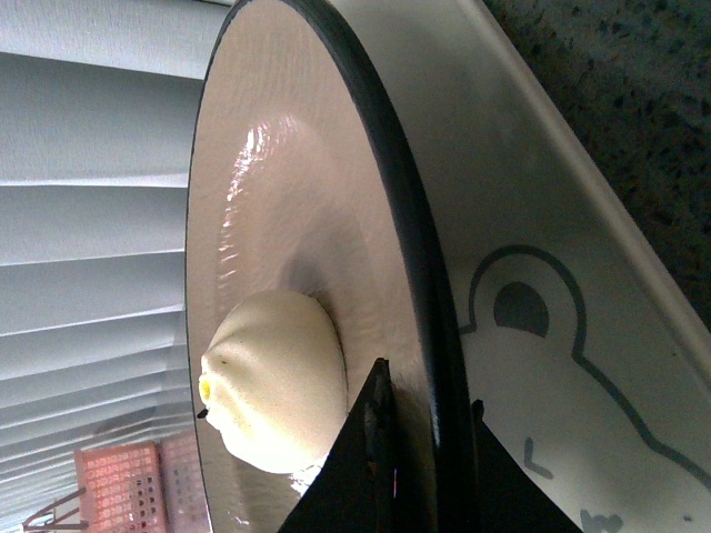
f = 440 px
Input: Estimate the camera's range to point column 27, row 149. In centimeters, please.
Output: 28.8 centimeters
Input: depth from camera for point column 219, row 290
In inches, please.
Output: 9.4 inches
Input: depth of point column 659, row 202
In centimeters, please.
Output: 8.2 centimeters
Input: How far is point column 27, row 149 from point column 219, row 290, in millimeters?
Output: 176 millimeters
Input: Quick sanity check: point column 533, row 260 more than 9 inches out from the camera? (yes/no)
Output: no
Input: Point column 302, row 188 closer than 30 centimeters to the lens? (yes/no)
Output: yes
